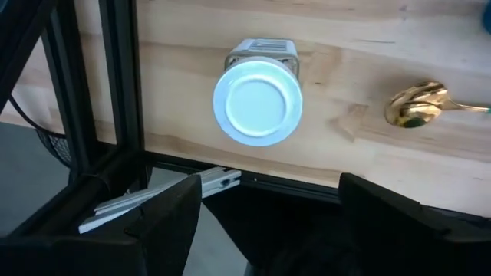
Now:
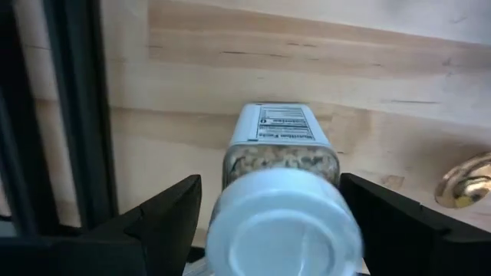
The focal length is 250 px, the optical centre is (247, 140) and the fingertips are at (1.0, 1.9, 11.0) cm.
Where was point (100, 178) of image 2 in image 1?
[132, 98]
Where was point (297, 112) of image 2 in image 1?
[281, 42]
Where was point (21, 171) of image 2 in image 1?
[72, 90]
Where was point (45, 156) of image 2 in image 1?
[88, 82]
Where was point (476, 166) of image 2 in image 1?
[419, 93]
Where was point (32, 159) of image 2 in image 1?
[79, 83]
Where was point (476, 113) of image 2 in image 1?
[425, 52]
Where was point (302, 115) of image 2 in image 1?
[284, 43]
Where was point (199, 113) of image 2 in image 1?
[208, 47]
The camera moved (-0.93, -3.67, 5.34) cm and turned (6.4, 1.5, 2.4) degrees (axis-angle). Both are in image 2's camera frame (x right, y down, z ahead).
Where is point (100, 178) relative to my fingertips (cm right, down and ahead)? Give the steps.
In image 1: (132, 98)
Lens distortion: small
Without the rotation = (132, 98) rotated by (-6.4, -1.5, -2.4) degrees = (124, 131)
Shift in y = 131 − 178 = -47 px
Pixels from centre = 131 − 140 = -9 px
Depth = (focal length × move down − pixels from centre × move ahead) / shift = (250 × (-3.67) − (-9) × 5.34) / (-47) = (-917.5 − (-48.06)) / (-47) = -869.44 / (-47) = 18.5 cm
Right of the camera = (x − centre x) × depth / focal length = (100 − 247) × 18.5 / 250 = -10.9 cm
Down from the camera = (y − centre y) × depth / focal length = (178 − 140) × 18.5 / 250 = 2.8 cm
From the fingertips = (right, down, depth) − fingertips = (-10.9, 2.8, 18.5) − (1.0, 1.9, 11.0) = (-11.9, 0.9, 7.5) cm
Between the fingers? no
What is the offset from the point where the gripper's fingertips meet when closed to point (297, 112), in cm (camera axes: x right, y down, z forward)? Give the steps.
In image 1: (281, 42)
Lens distortion: small
Without the rotation = (281, 42) rotated by (-6.4, -1.5, -2.4) degrees = (270, 72)
Shift in y = 72 − 112 = -40 px
Pixels from centre = 72 − 140 = -68 px
Depth = (focal length × move down − pixels from centre × move ahead) / shift = (250 × (-3.67) − (-68) × 5.34) / (-40) = (-917.5 − (-363.12)) / (-40) = -554.38 / (-40) = 13.9 cm
Right of the camera = (x − centre x) × depth / focal length = (297 − 247) × 13.9 / 250 = 2.8 cm
Down from the camera = (y − centre y) × depth / focal length = (112 − 140) × 13.9 / 250 = -1.6 cm
From the fingertips = (right, down, depth) − fingertips = (2.8, -1.6, 13.9) − (1.0, 1.9, 11.0) = (1.8, -3.5, 2.9) cm
Between the fingers? no
